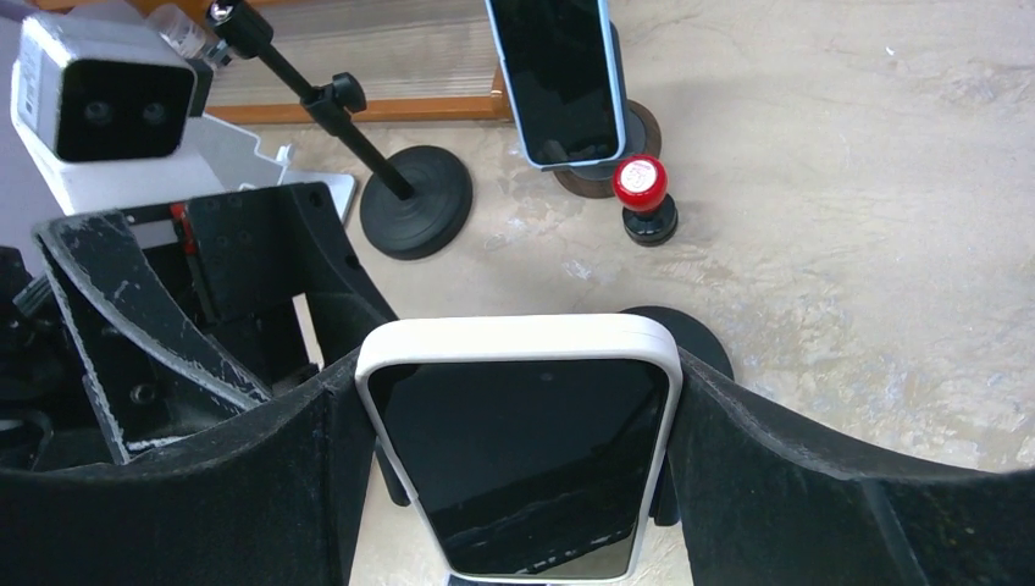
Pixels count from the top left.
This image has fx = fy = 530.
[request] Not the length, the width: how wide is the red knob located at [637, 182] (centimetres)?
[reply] About 3.5 centimetres
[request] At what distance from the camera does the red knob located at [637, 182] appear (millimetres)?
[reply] About 346 millimetres
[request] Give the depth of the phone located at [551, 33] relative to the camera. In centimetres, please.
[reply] About 33.9 centimetres
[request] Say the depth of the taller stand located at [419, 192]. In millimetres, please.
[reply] About 474 millimetres
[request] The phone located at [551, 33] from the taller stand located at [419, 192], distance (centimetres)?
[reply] About 19.0 centimetres
